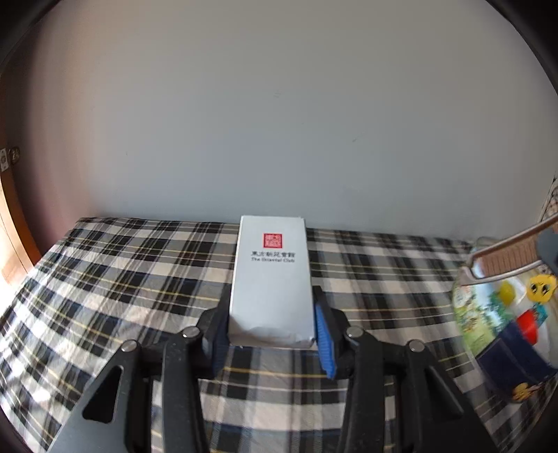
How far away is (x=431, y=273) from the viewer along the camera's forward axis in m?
0.237

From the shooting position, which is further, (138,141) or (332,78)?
(138,141)

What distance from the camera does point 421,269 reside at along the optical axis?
0.242m

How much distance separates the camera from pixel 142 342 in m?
0.145

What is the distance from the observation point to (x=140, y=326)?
0.515ft

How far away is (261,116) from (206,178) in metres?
0.119

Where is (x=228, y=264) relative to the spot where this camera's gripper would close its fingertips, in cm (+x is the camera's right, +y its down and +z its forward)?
(-5.0, -0.5, 10.9)

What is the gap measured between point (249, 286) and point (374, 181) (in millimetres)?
269

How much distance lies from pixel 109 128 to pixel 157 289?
286 millimetres

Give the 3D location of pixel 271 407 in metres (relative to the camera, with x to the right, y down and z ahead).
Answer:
(-0.001, 0.117, 0.114)

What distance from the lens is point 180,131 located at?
257 mm

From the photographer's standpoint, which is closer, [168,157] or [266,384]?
[266,384]

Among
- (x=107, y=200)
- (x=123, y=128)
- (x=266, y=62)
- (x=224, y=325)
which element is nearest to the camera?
(x=224, y=325)

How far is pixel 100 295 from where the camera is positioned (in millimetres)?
175

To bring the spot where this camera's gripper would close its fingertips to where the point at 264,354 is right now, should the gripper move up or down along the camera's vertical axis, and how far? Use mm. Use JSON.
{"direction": "down", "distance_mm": 57}

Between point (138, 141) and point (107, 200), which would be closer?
point (138, 141)

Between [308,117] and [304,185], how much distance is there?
9.8 cm

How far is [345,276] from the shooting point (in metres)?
0.231

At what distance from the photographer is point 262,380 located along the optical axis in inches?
5.21

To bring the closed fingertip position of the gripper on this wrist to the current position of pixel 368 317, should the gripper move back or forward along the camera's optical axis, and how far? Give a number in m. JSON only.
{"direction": "forward", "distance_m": 0.053}

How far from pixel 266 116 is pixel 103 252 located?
296 millimetres

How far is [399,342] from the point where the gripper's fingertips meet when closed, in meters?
0.136

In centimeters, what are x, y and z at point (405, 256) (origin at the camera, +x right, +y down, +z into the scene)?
(19.0, 2.7, 26.6)

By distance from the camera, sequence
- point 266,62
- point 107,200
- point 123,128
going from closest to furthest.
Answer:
1. point 266,62
2. point 123,128
3. point 107,200

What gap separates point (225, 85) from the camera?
225 millimetres

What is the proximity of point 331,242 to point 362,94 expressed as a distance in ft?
0.703

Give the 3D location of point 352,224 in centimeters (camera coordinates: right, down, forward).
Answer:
(12.6, -2.3, 32.4)
